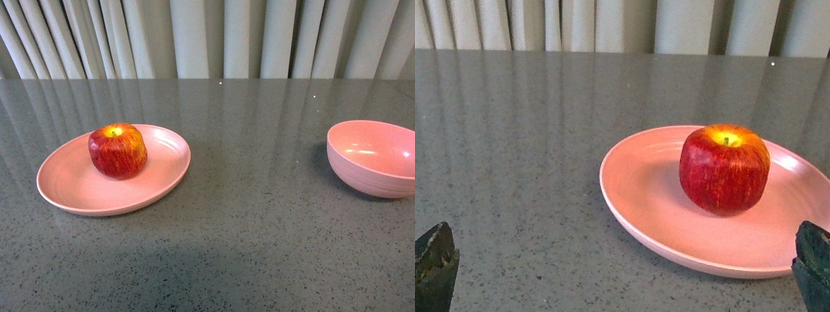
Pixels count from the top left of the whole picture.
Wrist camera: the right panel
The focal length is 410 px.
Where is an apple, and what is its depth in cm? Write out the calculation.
Position in the image: (725, 169)
Edge pixels: (714, 213), (732, 125)
Apparent size = sqrt((732 - 714)^2 + (213 - 125)^2) = 90 px
Actual size: about 7.2 cm
Depth = focal length * actual size / apparent size = 410 * 7.2 / 90 = 32.8 cm
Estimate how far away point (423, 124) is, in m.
0.489
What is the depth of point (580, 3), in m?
0.688
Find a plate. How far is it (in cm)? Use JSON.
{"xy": [663, 208], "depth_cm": 34.9}
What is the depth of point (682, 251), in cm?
30.4
